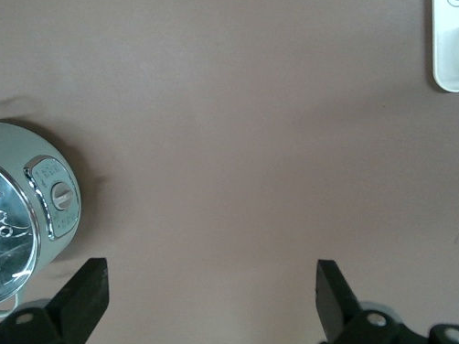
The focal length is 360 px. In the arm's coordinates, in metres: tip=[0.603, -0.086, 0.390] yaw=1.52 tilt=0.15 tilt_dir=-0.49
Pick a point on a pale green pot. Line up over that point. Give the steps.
Pale green pot: pixel (26, 197)
Spot straight below the gripper: (243, 128)
Offset right in the image ≈ -0.276 m
Offset up in the image ≈ -0.063 m
Image right, in the arm's axes = (cos(yaw), sin(yaw)) = (cos(1.52), sin(1.52)) = (0.051, 0.999)
Image up, in the arm's axes = (-sin(yaw), cos(yaw)) = (-0.999, 0.051)
Move = offset right × image right + offset up × image up = -0.276 × (0.051, 0.999) + (-0.063) × (-0.999, 0.051) = (0.049, -0.279) m
Goal = tip + move = (0.603, -0.086) + (0.049, -0.279) = (0.652, -0.365) m
Length of the move = √(0.049² + (-0.279)²) = 0.283 m
Lined up before moving (within 0.02 m)? 0.283 ≥ 0.02, so no
